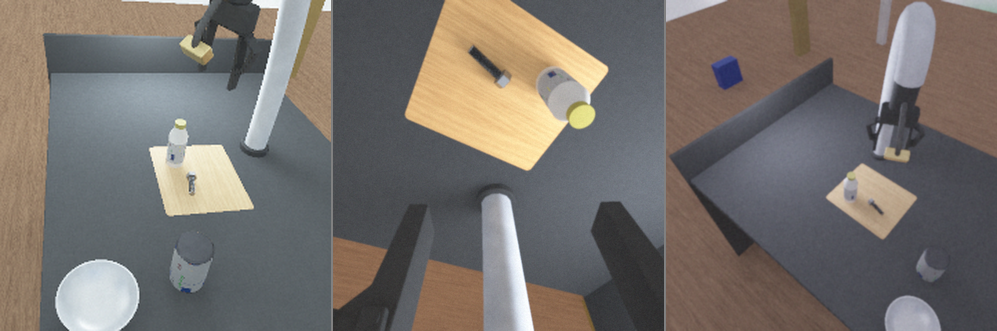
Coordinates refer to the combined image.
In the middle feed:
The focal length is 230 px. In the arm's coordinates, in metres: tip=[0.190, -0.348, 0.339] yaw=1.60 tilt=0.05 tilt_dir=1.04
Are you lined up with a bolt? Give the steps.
Bolt: at (491, 67)
Spot straight below the gripper: (486, 64)
Gap right in the image ≈ 0.007 m
Gap up in the image ≈ -0.003 m
Image right, in the arm's axes = (cos(yaw), sin(yaw)) = (cos(1.60), sin(1.60)) = (-0.029, 1.000)
Image up, in the arm's axes = (-sin(yaw), cos(yaw)) = (-1.000, -0.029)
Move = gap right · image right + gap up · image up = 0.007 · (-0.029, 1.000) + (-0.003) · (-1.000, -0.029) = (0.003, 0.007) m
New position = tip + move = (0.190, -0.348) + (0.003, 0.007) = (0.193, -0.341) m
Length of the move = √(0.003² + 0.007²) = 0.008 m
Lined up (within 0.02 m)? 0.008 < 0.02, so yes
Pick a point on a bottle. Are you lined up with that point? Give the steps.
Bottle: at (564, 97)
Spot straight below the gripper: (486, 64)
Gap right in the image ≈ 0.094 m
Gap up in the image ≈ -0.021 m
Image right, in the arm's axes = (cos(yaw), sin(yaw)) = (cos(1.60), sin(1.60)) = (-0.029, 1.000)
Image up, in the arm's axes = (-sin(yaw), cos(yaw)) = (-1.000, -0.029)
Move = gap right · image right + gap up · image up = 0.094 · (-0.029, 1.000) + (-0.021) · (-1.000, -0.029) = (0.018, 0.095) m
New position = tip + move = (0.190, -0.348) + (0.018, 0.095) = (0.208, -0.253) m
Length of the move = √(0.018² + 0.095²) = 0.097 m
Lined up (within 0.02 m)? 0.097 ≥ 0.02, so no
